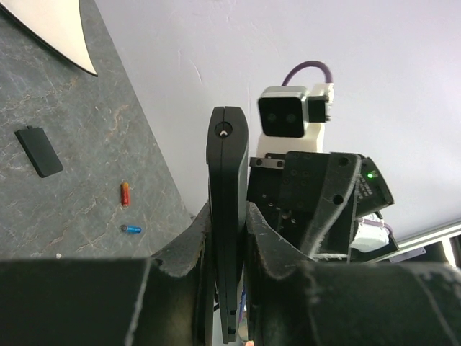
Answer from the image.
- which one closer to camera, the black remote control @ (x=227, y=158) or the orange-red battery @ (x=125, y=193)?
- The black remote control
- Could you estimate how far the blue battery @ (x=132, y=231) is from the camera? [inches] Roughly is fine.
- 18in
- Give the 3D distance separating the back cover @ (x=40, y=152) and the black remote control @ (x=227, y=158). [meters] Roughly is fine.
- 0.32m
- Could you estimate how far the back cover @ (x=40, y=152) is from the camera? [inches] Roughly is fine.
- 13in
